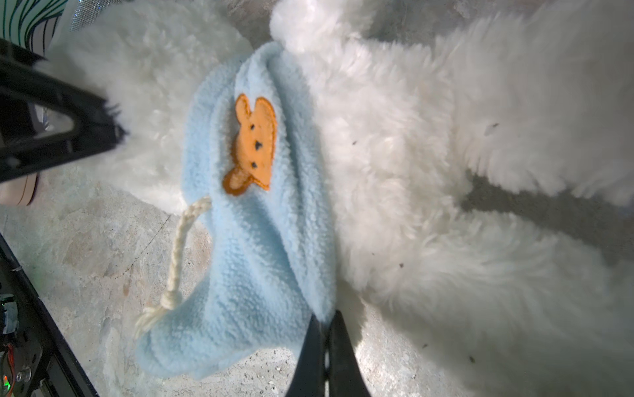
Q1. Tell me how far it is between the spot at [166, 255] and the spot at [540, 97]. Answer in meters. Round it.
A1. 0.29 m

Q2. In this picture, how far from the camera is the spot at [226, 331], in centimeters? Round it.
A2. 9 cm

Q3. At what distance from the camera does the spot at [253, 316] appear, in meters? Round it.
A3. 0.09 m

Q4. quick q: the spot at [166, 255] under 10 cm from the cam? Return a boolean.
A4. false

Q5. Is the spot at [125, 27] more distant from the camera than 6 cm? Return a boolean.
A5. true

